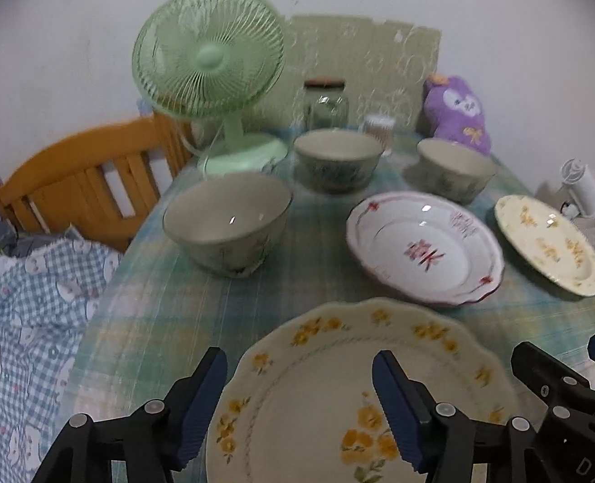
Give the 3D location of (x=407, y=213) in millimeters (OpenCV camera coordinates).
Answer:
(136, -38, 328)

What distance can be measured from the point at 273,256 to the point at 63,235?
0.841 metres

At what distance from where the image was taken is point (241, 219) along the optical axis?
1.000 ft

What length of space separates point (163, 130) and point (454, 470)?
0.694 m

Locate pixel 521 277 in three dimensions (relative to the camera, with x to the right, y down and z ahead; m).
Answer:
(0.275, 0.033, 0.258)

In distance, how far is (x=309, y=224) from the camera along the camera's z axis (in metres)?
0.343

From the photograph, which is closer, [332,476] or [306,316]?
[332,476]

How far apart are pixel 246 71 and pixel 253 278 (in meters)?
0.278

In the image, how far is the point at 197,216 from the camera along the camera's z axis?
0.283 m

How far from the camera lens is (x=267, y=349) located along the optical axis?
0.598 feet

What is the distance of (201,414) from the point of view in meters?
0.076

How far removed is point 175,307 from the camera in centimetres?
25.5

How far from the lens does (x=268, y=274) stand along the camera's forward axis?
0.283m

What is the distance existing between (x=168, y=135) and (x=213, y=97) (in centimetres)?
28.9

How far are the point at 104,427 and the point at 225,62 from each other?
0.386m

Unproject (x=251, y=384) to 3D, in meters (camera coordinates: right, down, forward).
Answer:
(-0.031, 0.095, 0.168)

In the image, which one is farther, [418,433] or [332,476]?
[332,476]

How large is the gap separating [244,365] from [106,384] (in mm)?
149

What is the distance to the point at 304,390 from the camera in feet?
0.580

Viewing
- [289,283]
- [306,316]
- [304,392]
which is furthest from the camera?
[289,283]

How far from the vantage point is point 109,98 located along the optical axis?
1.664 feet

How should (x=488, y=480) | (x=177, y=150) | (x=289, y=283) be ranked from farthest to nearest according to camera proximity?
(x=177, y=150)
(x=289, y=283)
(x=488, y=480)

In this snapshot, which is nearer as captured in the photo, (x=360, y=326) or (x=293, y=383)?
(x=293, y=383)
